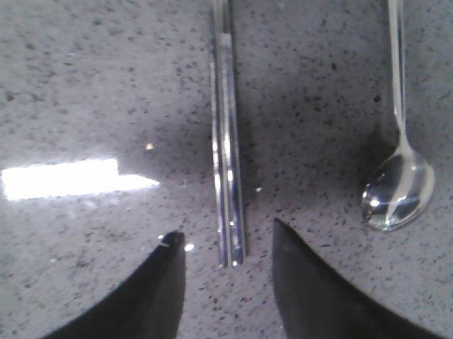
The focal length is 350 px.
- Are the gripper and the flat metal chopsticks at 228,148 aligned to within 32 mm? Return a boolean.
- True
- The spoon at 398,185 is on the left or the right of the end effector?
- Should be right.
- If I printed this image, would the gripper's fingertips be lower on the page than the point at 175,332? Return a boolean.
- False.
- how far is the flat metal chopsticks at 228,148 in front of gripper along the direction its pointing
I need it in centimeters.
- About 6.4 cm along the axis.
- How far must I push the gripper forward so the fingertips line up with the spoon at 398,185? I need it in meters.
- 0.060 m in the pointing direction.
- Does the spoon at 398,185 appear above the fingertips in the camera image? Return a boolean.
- True.
